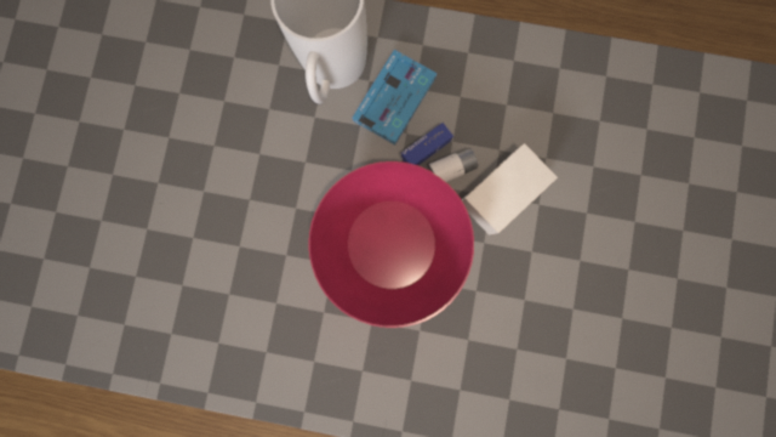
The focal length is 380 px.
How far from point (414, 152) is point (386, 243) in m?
0.107

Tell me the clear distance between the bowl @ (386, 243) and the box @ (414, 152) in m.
0.025

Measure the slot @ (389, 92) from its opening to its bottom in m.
0.005

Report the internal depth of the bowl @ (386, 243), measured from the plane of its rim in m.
0.065

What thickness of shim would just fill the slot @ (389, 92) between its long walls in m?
0.025

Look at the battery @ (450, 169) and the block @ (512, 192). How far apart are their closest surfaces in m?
0.014

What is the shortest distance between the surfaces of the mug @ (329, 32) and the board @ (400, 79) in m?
0.020

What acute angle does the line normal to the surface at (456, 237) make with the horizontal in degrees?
24

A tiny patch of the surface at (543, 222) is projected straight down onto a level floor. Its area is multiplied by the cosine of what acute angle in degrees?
0

